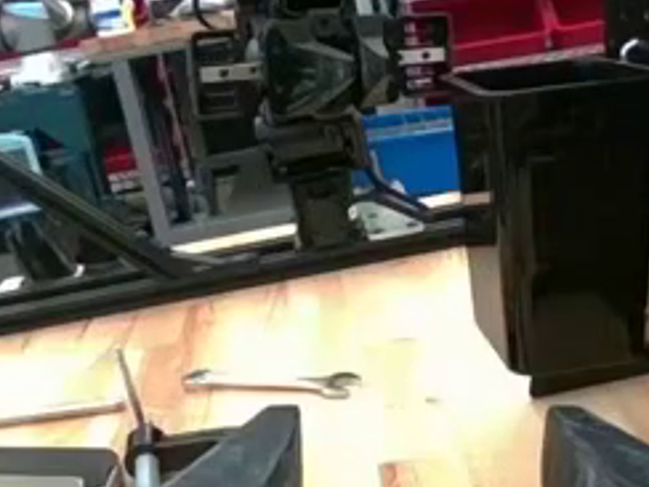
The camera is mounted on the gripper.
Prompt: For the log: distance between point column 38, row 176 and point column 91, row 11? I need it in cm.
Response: 206.1 centimetres or so.

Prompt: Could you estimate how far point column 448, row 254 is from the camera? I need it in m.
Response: Point column 448, row 254 sits about 0.744 metres away.

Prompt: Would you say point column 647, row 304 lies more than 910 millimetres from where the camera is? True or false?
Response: False

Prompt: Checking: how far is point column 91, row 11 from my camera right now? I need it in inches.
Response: Roughly 104.1 inches.

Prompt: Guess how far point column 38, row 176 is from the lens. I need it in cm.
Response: The depth is 73.9 centimetres.

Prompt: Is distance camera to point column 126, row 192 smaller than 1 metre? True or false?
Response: False

